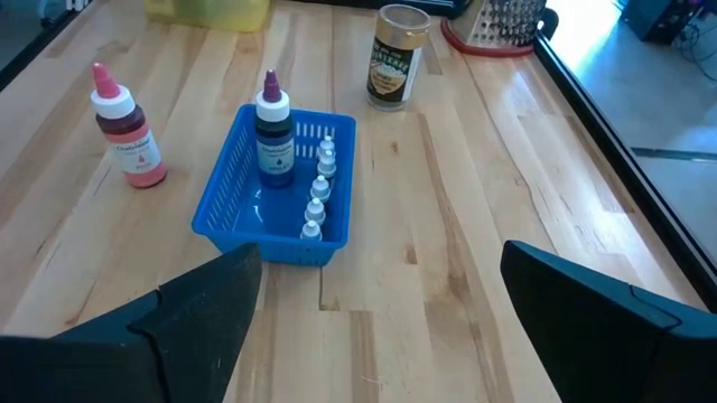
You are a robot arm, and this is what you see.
Before grasping the blue basket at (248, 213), should you move the gripper right? Answer yes or no. Answer: No
distance from camera to the white cap at (315, 214) in cm? Answer: 29.8 cm from the camera.
Is the white cap at (315, 214) further left than the gripper is? Answer yes or no. Answer: Yes
how far till the fingertips are even with the blue basket
(in cm) Answer: Around 22.0 cm forward.
